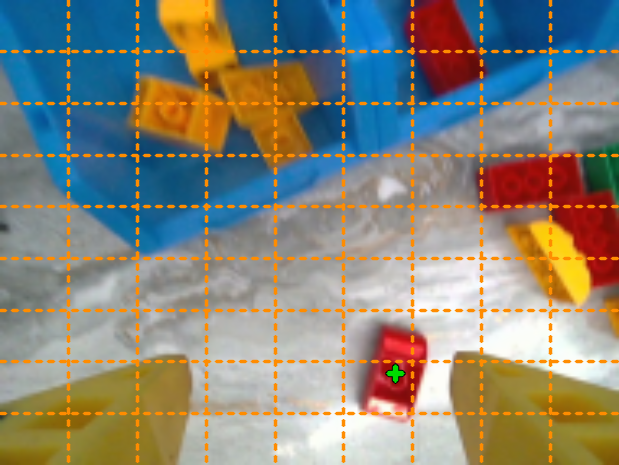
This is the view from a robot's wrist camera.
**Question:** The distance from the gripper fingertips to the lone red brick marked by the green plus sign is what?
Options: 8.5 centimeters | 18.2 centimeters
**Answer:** 18.2 centimeters

